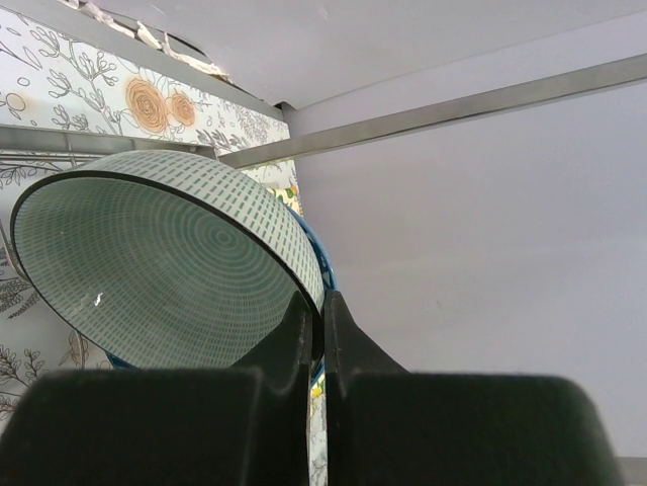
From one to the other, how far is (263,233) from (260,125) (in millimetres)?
371

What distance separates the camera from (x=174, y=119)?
1.036 ft

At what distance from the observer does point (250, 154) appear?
0.730 feet

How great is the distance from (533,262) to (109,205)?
479 mm

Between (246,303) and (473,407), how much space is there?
0.148m

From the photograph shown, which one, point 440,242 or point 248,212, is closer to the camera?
point 248,212

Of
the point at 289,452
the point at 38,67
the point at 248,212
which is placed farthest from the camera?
the point at 38,67

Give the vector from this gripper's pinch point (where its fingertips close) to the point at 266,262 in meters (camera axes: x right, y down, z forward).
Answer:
(-0.021, -0.013, 0.007)

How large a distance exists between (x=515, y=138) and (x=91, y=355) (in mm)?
484

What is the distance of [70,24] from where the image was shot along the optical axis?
24.6 cm

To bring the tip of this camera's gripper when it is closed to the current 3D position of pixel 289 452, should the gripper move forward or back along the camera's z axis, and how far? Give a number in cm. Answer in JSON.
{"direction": "back", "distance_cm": 9.4}

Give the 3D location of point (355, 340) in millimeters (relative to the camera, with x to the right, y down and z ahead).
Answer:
(7, 22, 93)

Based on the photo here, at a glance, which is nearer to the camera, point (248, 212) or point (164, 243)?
point (248, 212)

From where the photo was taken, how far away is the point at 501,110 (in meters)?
0.180

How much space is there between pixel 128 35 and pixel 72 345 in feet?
0.765

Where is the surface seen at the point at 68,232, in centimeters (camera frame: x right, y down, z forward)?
(-9.3, -0.6, 14.4)

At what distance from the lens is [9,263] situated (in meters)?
0.189

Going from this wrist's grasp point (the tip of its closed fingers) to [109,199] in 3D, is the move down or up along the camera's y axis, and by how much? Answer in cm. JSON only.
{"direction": "up", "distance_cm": 3.6}

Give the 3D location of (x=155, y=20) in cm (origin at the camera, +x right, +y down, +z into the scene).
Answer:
(-13.9, -18.7, 32.4)

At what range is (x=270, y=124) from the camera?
47.6 centimetres

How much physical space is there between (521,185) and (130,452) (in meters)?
0.526

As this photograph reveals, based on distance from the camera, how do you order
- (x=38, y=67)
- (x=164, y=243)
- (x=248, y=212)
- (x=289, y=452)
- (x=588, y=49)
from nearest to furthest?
(x=289, y=452) < (x=248, y=212) < (x=164, y=243) < (x=38, y=67) < (x=588, y=49)

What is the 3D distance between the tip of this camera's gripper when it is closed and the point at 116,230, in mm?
84

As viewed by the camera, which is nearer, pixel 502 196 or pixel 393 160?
pixel 502 196

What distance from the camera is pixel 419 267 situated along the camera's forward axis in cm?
53.0

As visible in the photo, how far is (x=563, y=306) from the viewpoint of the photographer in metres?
0.479

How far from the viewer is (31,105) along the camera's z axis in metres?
0.210
